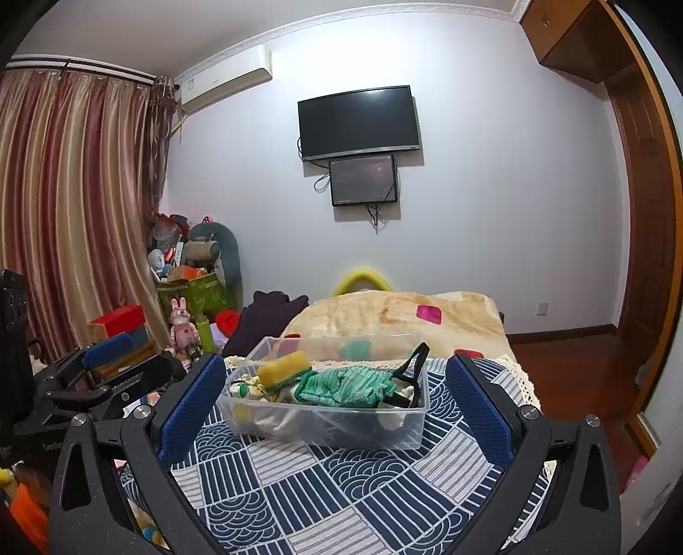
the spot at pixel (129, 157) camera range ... 1.4 metres
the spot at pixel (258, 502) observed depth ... 0.2 metres
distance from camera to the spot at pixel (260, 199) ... 1.7 metres
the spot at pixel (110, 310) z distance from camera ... 1.3 metres
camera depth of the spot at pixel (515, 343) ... 1.5 metres
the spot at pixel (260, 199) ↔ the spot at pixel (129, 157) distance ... 1.2 metres
